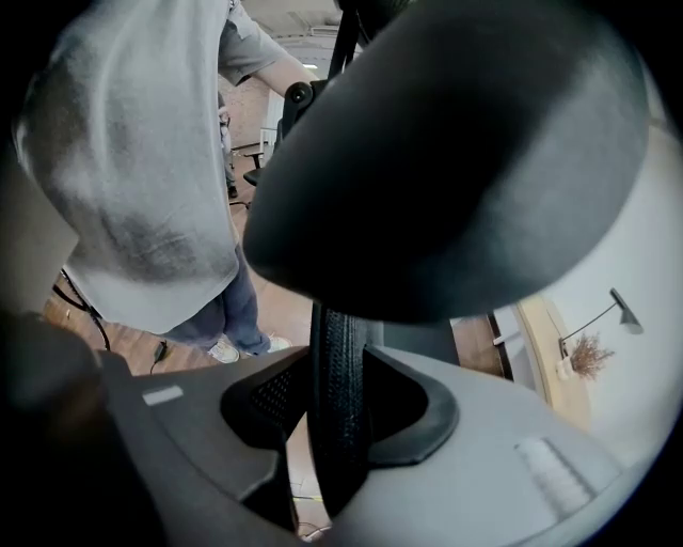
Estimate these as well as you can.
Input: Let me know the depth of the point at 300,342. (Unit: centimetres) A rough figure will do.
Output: 90
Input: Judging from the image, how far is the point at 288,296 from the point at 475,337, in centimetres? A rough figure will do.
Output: 173
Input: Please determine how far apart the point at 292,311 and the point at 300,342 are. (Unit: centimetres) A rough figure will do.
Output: 22
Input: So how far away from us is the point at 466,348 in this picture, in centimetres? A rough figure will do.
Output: 112
